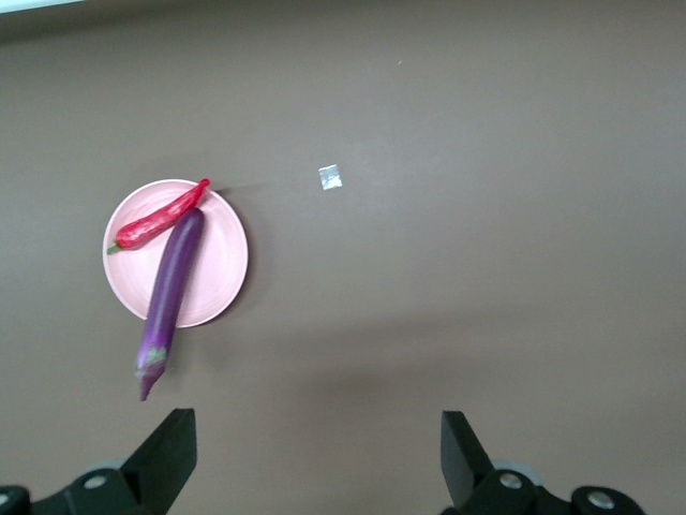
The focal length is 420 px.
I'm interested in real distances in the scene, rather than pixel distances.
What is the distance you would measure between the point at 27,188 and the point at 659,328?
88.5 centimetres

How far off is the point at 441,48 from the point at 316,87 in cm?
17.0

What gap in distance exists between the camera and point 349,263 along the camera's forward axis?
1.841 ft

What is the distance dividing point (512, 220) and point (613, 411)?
0.29 m

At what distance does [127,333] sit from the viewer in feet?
1.93

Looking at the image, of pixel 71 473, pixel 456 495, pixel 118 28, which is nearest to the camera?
pixel 456 495

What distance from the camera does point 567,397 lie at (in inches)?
21.67

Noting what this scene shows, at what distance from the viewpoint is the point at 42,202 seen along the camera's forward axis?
0.58 metres

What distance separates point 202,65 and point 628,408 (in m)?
0.73

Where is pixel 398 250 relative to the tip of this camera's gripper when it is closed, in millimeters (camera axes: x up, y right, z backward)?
(78, 79, -392)

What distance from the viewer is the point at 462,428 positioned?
5.22 inches

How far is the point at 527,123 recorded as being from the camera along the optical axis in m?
0.54

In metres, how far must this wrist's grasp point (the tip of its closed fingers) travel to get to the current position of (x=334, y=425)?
0.44

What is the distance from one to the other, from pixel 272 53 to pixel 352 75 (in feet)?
0.36

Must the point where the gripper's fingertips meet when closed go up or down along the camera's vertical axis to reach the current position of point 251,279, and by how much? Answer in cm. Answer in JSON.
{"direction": "up", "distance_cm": 3.8}

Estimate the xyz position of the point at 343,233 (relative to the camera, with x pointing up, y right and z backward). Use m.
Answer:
(0.039, -0.004, -0.560)

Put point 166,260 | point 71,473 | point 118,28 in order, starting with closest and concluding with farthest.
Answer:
point 166,260 < point 118,28 < point 71,473

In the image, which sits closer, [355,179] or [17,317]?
[355,179]

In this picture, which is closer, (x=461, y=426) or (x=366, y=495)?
(x=461, y=426)

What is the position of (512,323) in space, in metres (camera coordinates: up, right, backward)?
(-0.081, 0.221, -0.550)

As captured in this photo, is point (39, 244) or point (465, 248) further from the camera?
point (39, 244)

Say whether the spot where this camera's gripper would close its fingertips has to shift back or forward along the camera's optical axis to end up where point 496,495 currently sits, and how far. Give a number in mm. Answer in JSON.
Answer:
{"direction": "back", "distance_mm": 66}

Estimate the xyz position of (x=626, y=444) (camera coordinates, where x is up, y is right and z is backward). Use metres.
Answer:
(-0.243, 0.373, -0.549)

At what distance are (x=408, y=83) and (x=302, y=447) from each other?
1.692 ft

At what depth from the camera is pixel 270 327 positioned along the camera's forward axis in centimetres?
57.3

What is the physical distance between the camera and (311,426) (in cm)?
57.6

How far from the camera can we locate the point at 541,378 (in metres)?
0.55
